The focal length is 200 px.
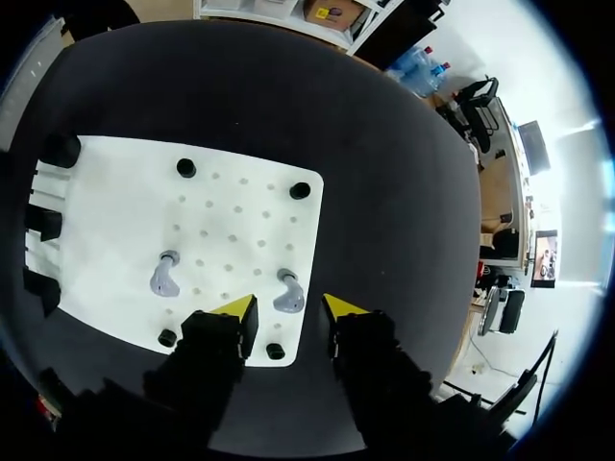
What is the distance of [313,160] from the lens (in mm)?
156

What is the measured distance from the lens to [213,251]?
0.126 metres

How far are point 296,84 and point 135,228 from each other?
0.178m

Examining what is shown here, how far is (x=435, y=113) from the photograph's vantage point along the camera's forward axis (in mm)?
233

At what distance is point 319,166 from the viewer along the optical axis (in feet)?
0.515

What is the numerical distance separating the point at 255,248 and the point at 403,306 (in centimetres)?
16.7

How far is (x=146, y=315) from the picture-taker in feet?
0.349

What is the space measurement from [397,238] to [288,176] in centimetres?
12.1

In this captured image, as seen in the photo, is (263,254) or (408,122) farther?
(408,122)

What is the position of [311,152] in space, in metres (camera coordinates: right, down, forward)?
(0.013, -0.058, 0.156)

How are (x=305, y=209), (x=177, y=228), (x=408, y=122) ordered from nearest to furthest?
(x=177, y=228) < (x=305, y=209) < (x=408, y=122)

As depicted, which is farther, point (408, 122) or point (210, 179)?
point (408, 122)

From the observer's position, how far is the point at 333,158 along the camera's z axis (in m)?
0.162

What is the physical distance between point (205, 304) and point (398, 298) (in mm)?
179

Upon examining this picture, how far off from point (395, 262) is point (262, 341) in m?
0.140

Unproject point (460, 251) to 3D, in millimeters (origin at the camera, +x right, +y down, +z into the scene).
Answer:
(251, 41, 231)

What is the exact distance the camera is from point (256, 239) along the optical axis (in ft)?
0.441

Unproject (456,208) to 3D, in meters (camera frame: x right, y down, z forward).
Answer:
(0.238, -0.022, 0.229)

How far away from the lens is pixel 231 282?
5.04 inches

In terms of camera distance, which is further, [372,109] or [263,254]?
[372,109]

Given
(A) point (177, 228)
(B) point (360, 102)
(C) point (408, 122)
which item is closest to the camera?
(A) point (177, 228)

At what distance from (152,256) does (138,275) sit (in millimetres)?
18

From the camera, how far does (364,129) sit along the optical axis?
0.175 meters
